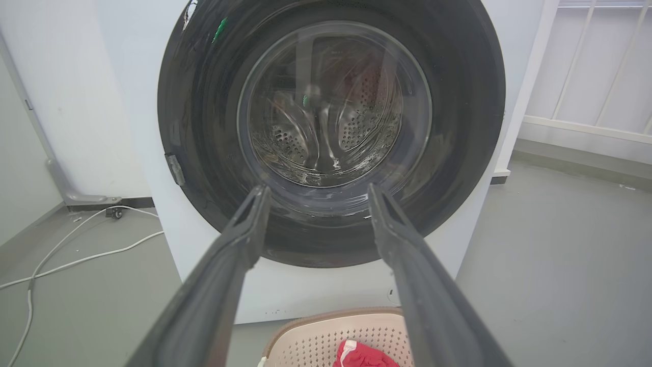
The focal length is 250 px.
What's the z-distance of pixel <564, 58> from the camera, in inches?
=> Around 54.1 in.
How far is pixel <119, 248> from me, looking through this camera, in inches?
=> Around 33.6 in.
Give the depth of pixel <543, 110> relative to the camera. (in inches)
=> Around 60.3 in.
does pixel <83, 317> sit further than 13 in away from the lens
=> Yes.
